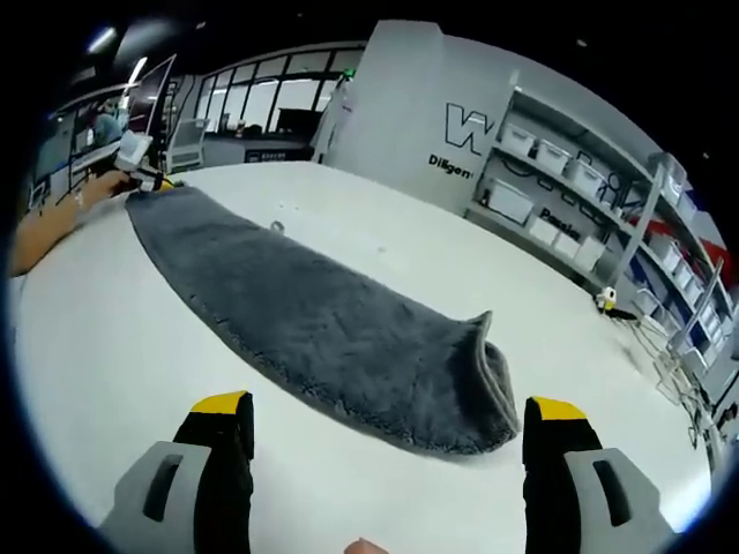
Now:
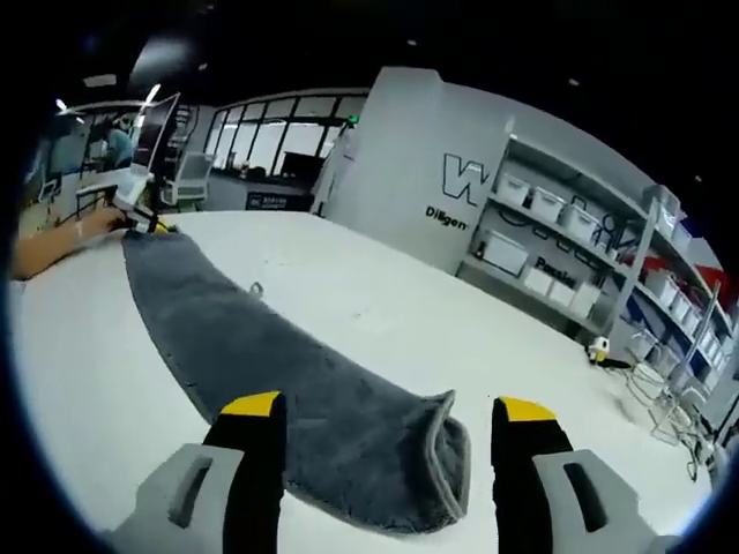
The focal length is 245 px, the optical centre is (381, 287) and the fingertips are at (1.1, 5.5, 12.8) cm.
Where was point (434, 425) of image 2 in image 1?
[480, 341]
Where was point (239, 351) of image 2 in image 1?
[268, 284]
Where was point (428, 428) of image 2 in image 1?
[475, 345]
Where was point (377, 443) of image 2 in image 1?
[426, 363]
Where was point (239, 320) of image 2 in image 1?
[264, 256]
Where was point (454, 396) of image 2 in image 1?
[491, 316]
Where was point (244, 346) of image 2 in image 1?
[273, 279]
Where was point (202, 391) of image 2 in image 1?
[234, 326]
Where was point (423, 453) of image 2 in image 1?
[475, 366]
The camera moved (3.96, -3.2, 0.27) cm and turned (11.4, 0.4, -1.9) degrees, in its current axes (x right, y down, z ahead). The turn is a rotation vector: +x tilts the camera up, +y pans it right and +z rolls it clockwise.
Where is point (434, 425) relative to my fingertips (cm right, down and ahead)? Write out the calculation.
Match in image 1: (480, 341)
Lens distortion: large, but it has little effect on this depth
With the camera's turn undone = (480, 341) rotated by (-11.4, -0.4, 1.9) degrees = (482, 399)
Parallax in x = 482 - 434 = 48 px
Pixels from centre = 482 - 381 = 101 px
Depth = (focal length * move right - pixels from centre * move ahead) / parallax = (245 * 3.96 - 101 * 0.27) / 48 = (970.2 - 27.27) / 48 = 942.93 / 48 = 19.6 cm
Right of the camera: about 4.9 cm
Down from the camera: about 12.7 cm
From the fingertips = (right, down, depth) - fingertips = (4.9, 12.7, 19.6) - (1.1, 5.5, 12.8) = (3.8, 7.2, 6.8) cm
Between the fingers? no
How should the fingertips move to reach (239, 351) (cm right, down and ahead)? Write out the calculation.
Match in image 1: (268, 284)
Lens distortion: too large to triangulate
Depth: about 23.2 cm
Right of the camera: about -15.8 cm
Down from the camera: about 7.2 cm
From the fingertips = (right, down, depth) - fingertips = (-15.8, 7.2, 23.2) - (1.1, 5.5, 12.8) = (-16.9, 1.7, 10.4) cm
Between the fingers? no
